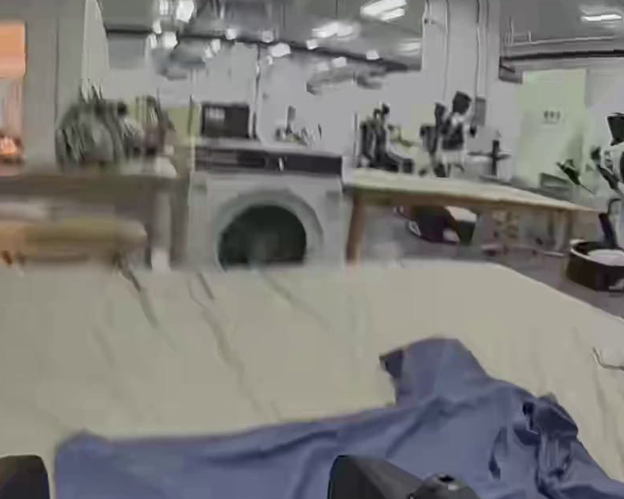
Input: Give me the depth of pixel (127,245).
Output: roughly 168.1 cm
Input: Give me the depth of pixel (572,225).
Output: roughly 256.7 cm
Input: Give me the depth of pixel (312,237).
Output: roughly 178.0 cm
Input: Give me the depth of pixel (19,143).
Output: roughly 523.9 cm
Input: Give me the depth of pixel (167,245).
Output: roughly 169.5 cm
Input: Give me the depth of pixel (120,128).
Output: roughly 162.6 cm
